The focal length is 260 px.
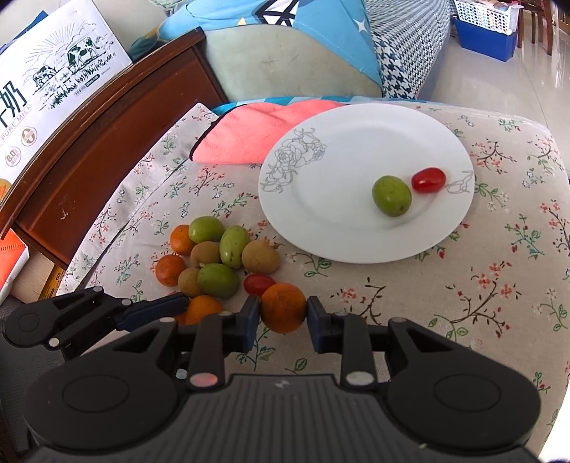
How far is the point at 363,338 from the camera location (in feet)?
0.252

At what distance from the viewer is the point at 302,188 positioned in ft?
0.817

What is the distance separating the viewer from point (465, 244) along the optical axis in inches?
6.68

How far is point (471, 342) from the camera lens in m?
0.132

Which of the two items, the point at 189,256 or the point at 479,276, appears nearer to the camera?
the point at 479,276

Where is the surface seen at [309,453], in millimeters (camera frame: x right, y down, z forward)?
(5, 38, 36)

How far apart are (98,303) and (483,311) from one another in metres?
0.270

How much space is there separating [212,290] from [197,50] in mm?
469

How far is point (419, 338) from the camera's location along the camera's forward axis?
2.92 inches

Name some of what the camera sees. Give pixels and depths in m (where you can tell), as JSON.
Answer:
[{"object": "milk carton", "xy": [53, 82]}, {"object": "plate", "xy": [321, 228], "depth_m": 0.213}]

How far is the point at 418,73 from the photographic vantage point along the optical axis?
1.748 feet

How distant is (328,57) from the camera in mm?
321

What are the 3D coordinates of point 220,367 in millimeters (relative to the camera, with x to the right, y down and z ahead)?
(-16, 33, 62)

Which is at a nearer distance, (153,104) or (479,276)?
(479,276)

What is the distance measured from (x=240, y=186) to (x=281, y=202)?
8.2 centimetres

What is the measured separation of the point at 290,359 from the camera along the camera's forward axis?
17.1 cm

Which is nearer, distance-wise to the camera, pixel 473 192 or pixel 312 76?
pixel 473 192

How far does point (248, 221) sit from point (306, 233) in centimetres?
7.2
